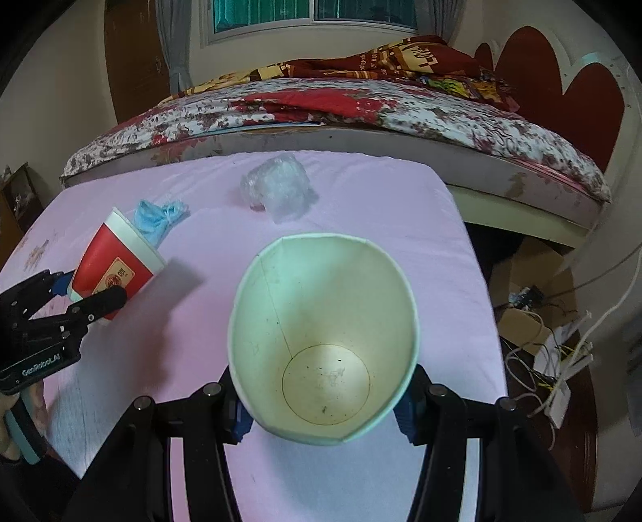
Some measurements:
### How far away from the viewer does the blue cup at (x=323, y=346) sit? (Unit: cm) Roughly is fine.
Roughly 13 cm

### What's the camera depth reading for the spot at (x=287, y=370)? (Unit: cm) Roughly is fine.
Roughly 12 cm

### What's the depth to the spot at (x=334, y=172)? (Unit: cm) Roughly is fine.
Roughly 35 cm

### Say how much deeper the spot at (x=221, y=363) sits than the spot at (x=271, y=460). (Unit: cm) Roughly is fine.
Roughly 5 cm

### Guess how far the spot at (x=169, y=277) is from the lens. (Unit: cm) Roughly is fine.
Roughly 22 cm

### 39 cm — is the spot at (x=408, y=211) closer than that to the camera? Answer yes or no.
Yes

